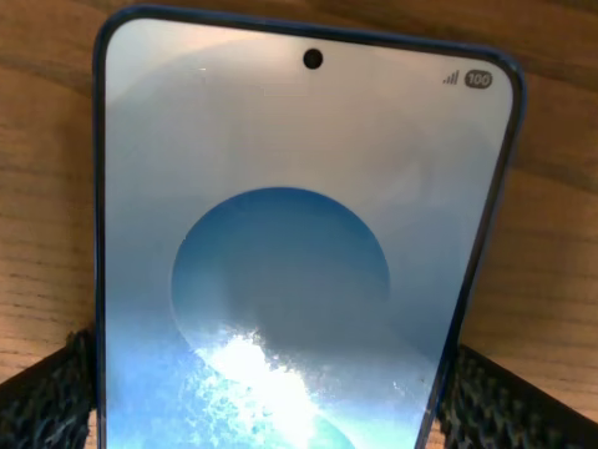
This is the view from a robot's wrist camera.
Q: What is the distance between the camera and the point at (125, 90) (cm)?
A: Approximately 7.2 cm
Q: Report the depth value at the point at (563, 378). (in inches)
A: Approximately 4.0 in
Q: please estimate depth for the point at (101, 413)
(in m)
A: Approximately 0.092 m
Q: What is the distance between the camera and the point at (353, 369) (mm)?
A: Approximately 92 mm
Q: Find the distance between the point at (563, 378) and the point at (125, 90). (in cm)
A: Approximately 11.8 cm
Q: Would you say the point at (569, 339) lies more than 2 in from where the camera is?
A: Yep
